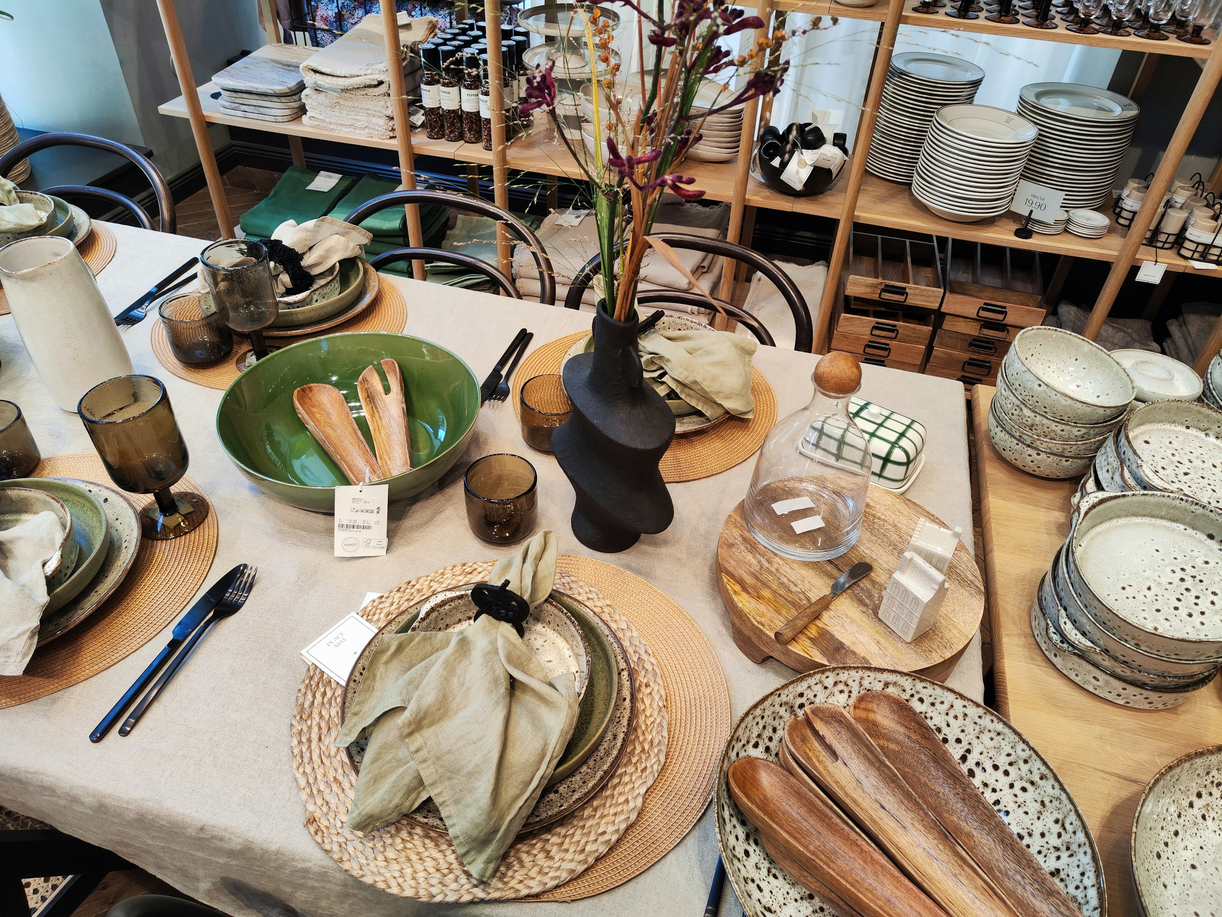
> What depth does the camera see the black ceramic vase at?
A. 207.0 cm B. 104.1 cm
B.
> What depth does the camera see the speckled ceramic plate at (588, 730) at?
A. 43.4 cm B. 94.0 cm
B.
> What depth does the camera see point (169, 641) at?
A. 62.8 cm B. 303.9 cm C. 106.3 cm D. 179.7 cm
C.
> What depth does the camera see point (419, 304) at?
A. 294.5 cm B. 85.5 cm C. 158.6 cm
C.
> What depth does the camera see the folded green napkin at (463, 723) at?
A. 142.7 cm B. 89.1 cm C. 55.7 cm D. 228.4 cm
B.
> What depth does the camera see the green ceramic salad bowl at (341, 366) at?
A. 136.8 cm B. 62.8 cm C. 297.9 cm
A.
